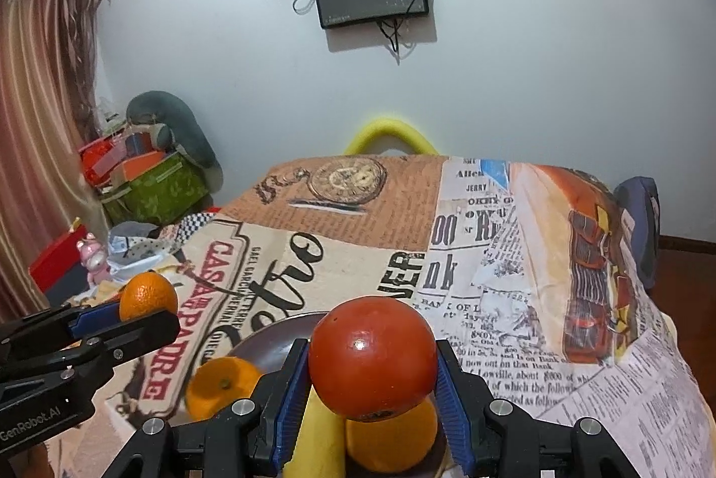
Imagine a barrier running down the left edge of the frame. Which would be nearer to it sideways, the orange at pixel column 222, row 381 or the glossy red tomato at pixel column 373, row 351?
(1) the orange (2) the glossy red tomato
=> 1
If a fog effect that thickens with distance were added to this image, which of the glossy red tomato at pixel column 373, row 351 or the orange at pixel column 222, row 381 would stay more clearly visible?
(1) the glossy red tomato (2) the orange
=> 1
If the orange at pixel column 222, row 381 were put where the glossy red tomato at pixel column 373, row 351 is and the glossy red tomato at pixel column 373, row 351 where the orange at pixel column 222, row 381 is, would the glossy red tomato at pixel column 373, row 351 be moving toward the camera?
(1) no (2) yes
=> 1
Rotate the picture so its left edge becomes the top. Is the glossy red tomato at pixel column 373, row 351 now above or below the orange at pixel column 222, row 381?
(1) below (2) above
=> 1
